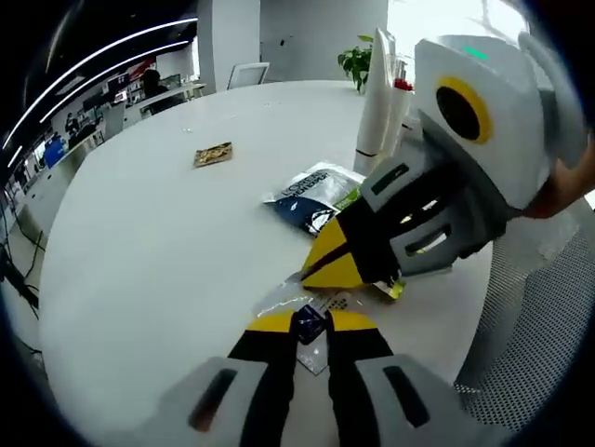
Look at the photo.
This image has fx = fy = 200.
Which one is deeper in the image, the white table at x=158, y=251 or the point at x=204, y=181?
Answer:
That would be the point at x=204, y=181.
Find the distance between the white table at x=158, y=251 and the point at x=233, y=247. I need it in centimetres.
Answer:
It's about 8.1 cm.
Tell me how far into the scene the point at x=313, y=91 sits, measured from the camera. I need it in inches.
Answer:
28.2 in from the camera.
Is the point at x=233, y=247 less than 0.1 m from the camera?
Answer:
No
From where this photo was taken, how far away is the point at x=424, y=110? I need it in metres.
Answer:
About 0.068 m.
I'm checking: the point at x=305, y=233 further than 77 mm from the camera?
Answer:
Yes
